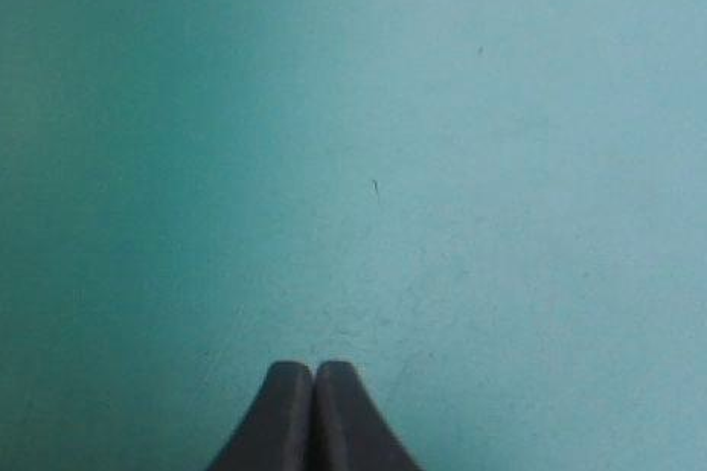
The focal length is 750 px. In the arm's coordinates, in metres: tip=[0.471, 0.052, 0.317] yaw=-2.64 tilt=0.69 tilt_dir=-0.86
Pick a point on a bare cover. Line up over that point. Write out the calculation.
Bare cover: pixel (427, 116)
Where the gripper would land: (386, 446)
Offset right in the image ≈ 0.023 m
Offset up in the image ≈ 0.160 m
Image right, in the arm's axes = (cos(yaw), sin(yaw)) = (cos(-2.64), sin(-2.64)) = (-0.877, -0.481)
Image up, in the arm's axes = (-sin(yaw), cos(yaw)) = (0.481, -0.877)
Move = offset right · image right + offset up · image up = 0.023 · (-0.877, -0.481) + 0.160 · (0.481, -0.877) = (0.057, -0.151) m
New position = tip + move = (0.471, 0.052) + (0.057, -0.151) = (0.528, -0.099) m
Distance to move = √(0.057² + (-0.151)²) = 0.161 m
Lined up to begin with (within 0.02 m)? 0.161 ≥ 0.02, so no
